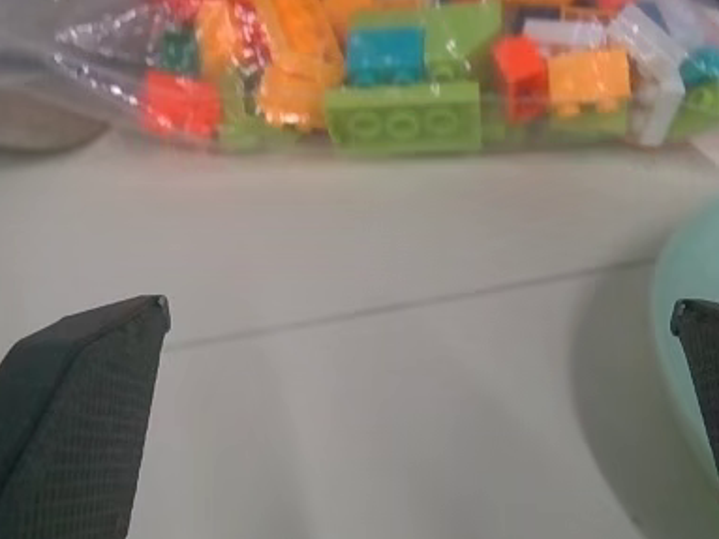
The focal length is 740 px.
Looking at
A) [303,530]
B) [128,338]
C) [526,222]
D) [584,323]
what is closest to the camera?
[128,338]

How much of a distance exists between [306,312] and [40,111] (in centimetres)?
14.8

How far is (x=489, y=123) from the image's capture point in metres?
0.296

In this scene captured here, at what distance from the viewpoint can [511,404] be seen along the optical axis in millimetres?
213

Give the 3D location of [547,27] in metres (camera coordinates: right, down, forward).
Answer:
(0.074, -0.095, 0.289)

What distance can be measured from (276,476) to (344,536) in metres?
0.026

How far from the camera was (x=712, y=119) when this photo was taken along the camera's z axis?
288 mm

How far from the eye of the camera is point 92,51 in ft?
0.966

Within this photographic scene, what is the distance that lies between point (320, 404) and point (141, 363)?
130 mm

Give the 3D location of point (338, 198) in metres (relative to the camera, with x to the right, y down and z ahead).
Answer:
(-0.008, -0.028, 0.293)

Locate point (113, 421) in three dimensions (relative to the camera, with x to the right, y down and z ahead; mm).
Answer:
(-27, 17, 80)

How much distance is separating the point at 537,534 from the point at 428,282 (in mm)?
98

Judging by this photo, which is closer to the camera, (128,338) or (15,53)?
(128,338)

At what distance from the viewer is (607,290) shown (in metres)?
0.250

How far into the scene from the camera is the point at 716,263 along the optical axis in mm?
247

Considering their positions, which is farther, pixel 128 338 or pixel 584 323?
pixel 584 323

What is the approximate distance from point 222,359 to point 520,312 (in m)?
0.097

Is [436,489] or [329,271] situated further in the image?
[329,271]

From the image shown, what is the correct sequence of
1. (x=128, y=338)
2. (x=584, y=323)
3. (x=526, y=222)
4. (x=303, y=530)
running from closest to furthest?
(x=128, y=338), (x=303, y=530), (x=584, y=323), (x=526, y=222)

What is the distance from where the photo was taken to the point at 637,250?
0.267m

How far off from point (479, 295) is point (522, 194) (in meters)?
0.064

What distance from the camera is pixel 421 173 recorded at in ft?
0.998

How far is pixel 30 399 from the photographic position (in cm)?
6.8
